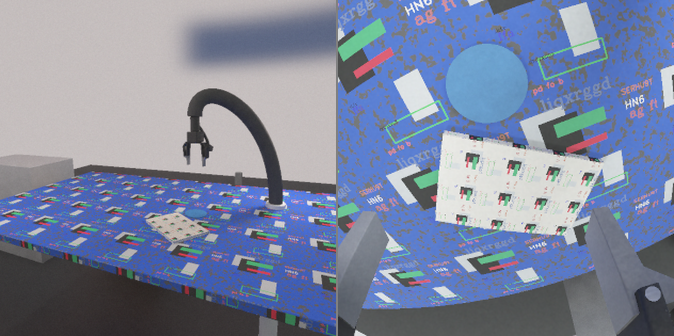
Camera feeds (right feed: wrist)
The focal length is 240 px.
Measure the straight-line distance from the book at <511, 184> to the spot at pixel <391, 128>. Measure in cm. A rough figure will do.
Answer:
19 cm
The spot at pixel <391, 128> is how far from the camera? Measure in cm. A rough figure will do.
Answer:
30 cm
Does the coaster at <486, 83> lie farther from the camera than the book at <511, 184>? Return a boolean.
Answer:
false
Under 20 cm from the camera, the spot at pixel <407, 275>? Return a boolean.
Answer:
false
